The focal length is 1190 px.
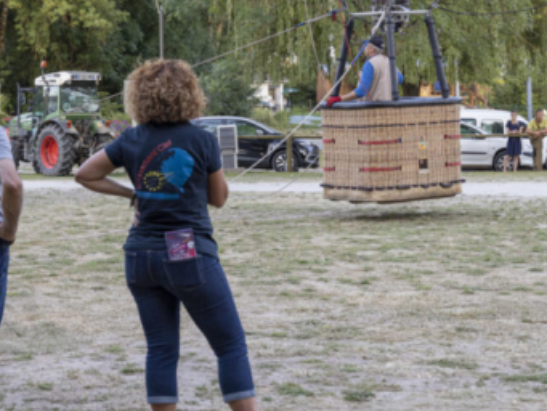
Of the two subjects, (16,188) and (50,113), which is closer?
(16,188)

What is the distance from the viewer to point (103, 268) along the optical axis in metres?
10.7

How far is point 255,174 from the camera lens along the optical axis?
2797 centimetres

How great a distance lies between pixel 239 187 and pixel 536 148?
9902 millimetres

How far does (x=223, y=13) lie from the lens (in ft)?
103

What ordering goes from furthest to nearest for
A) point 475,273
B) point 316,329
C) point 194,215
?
1. point 475,273
2. point 316,329
3. point 194,215

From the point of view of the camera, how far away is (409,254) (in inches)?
447

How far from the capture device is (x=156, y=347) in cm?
484

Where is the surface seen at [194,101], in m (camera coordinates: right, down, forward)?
(-0.31, -0.41, 4.72)

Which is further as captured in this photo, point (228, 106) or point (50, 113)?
point (228, 106)

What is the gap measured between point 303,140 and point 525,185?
9.91 meters

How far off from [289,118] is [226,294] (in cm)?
5152

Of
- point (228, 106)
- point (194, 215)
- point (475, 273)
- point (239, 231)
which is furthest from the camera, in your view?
point (228, 106)

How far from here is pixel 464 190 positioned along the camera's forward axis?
2022 centimetres

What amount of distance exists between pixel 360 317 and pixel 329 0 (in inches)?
848

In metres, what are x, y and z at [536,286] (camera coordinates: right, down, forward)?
(2.01, 0.62, 9.30)

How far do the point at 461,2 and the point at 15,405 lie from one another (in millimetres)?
24518

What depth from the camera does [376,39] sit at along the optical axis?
14.2 metres

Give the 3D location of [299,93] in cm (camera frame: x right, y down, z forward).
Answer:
(150, -650, 6950)

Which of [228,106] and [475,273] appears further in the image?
[228,106]

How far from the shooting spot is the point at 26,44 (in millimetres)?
42061

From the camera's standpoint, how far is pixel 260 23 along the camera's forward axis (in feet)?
98.0

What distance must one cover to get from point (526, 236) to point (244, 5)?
1788 cm
